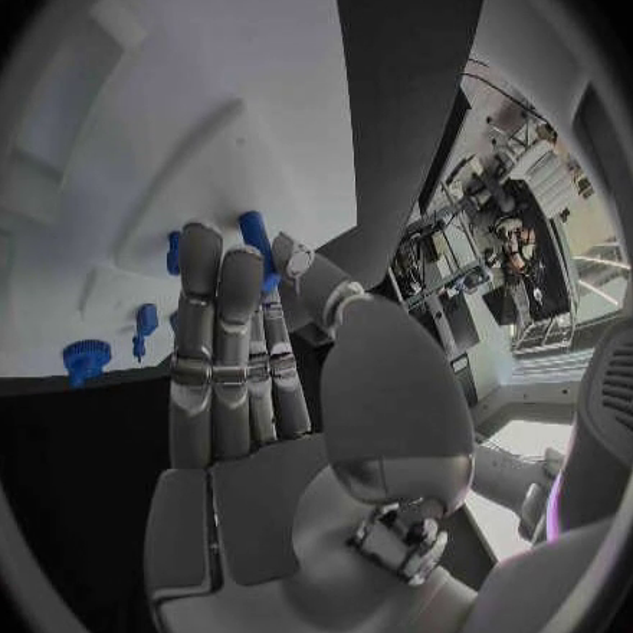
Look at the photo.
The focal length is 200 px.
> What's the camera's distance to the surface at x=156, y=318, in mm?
Approx. 138 millimeters
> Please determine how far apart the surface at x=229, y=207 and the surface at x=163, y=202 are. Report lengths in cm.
Approx. 4.2 centimeters
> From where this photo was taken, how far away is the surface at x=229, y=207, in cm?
Approx. 11.1 centimeters
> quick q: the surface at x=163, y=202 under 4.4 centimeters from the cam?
No
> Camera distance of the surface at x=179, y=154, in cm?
Approx. 6.6 centimeters
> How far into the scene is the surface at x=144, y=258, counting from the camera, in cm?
Approx. 9.9 centimeters
